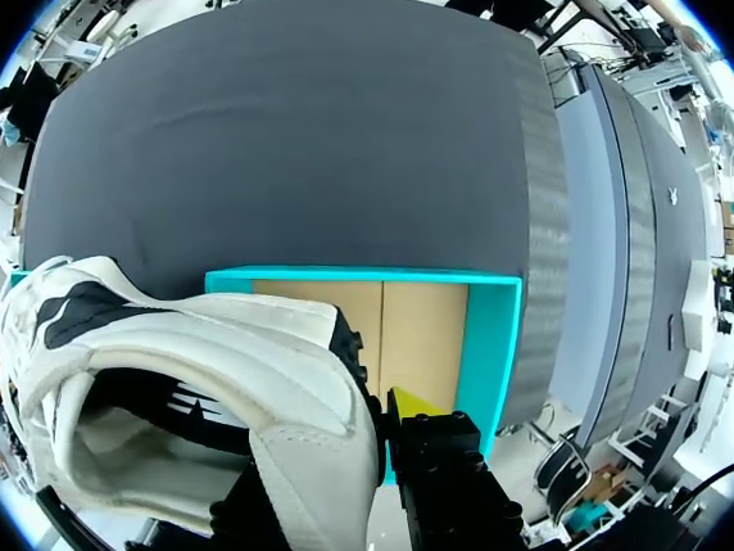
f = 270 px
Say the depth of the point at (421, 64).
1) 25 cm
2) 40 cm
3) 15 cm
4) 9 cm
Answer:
2
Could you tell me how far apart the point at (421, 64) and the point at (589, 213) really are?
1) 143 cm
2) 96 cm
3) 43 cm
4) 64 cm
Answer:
4
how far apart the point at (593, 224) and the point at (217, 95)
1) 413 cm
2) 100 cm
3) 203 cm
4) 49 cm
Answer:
2
